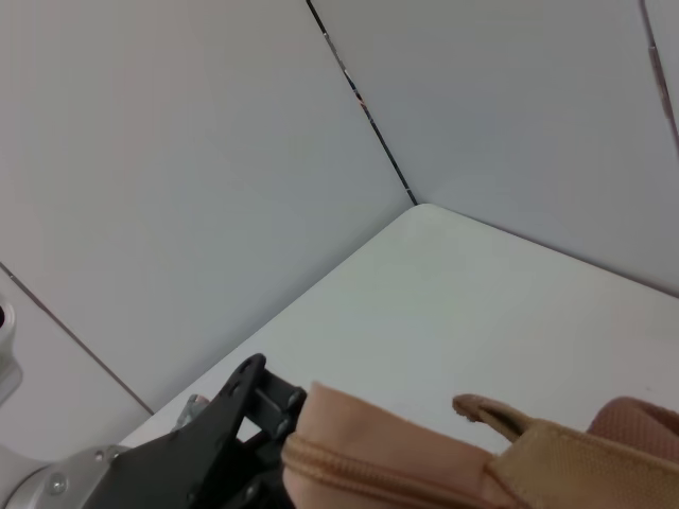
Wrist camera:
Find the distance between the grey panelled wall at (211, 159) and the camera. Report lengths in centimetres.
Approx. 67.6 centimetres
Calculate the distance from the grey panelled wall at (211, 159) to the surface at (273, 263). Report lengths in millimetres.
Approx. 142 millimetres
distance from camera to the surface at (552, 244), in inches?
Approx. 23.5 inches
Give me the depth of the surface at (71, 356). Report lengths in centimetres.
Approx. 67.4 centimetres
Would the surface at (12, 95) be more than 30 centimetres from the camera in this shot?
Yep
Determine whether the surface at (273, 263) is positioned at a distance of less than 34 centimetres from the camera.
Nope
